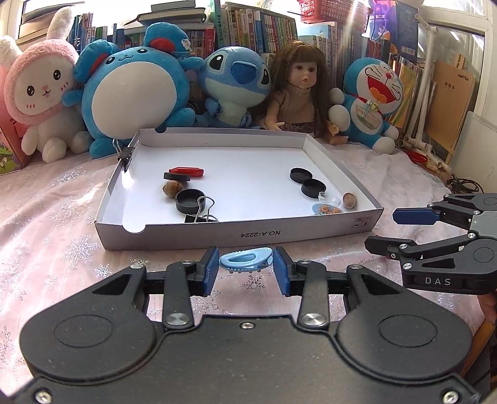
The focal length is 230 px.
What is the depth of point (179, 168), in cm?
28.9
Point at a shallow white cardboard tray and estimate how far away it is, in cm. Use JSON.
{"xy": [235, 239], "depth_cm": 20.3}
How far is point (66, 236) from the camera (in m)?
0.183
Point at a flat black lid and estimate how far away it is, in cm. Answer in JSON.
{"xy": [176, 177], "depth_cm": 26.1}
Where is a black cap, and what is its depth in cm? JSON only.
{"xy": [190, 200], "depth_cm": 25.1}
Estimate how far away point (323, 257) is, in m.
0.210
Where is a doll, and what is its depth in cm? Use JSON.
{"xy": [299, 90], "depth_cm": 43.8}
